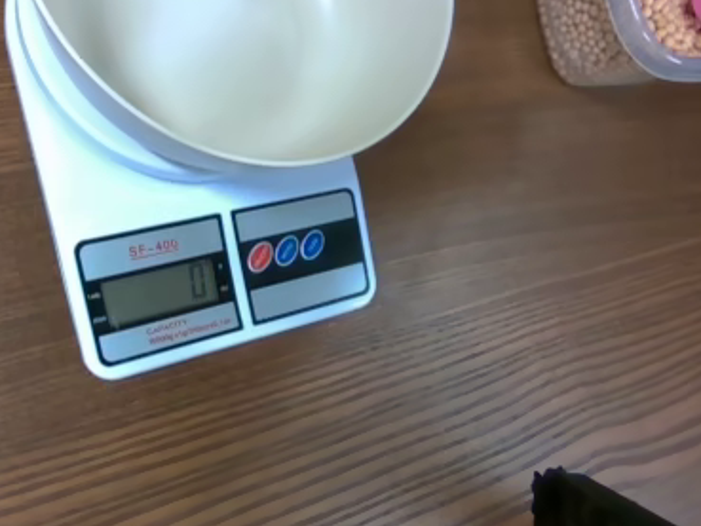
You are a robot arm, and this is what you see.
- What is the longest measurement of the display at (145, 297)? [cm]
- 5.1 centimetres
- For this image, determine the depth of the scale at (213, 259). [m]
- 0.285 metres
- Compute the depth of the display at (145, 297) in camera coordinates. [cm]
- 27.3 centimetres
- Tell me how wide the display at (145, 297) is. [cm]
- 2.1 centimetres
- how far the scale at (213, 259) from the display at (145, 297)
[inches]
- 1.4 inches
